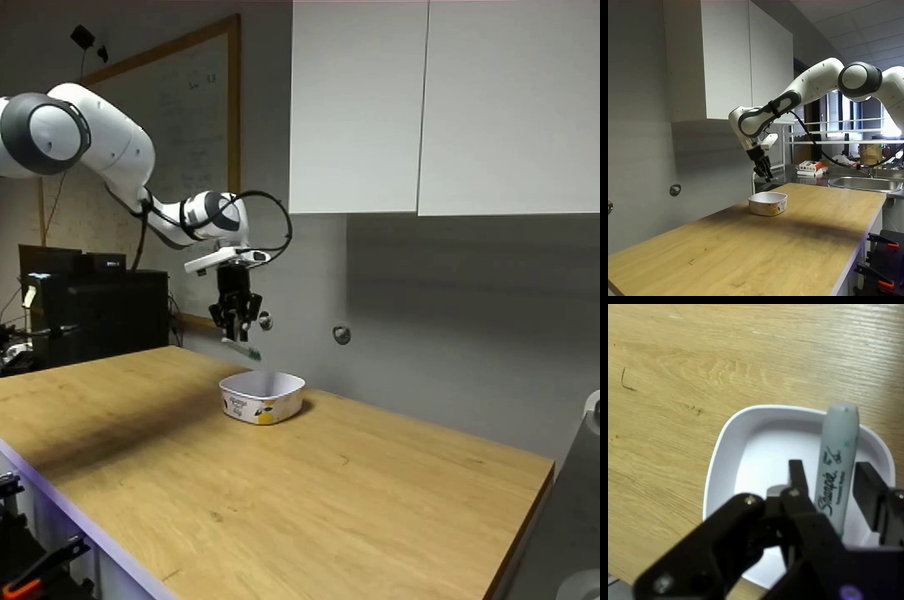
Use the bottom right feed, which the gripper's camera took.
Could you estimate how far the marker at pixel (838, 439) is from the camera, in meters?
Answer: 0.160 meters or so.
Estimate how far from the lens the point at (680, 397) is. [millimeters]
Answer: It's about 391 millimeters away.
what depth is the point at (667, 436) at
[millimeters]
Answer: About 399 millimeters.
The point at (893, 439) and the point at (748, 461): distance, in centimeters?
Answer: About 16.1 centimeters.
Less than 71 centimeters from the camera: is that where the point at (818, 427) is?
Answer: yep
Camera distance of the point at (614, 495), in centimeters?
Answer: The camera is 43.2 centimeters from the point at (614, 495).
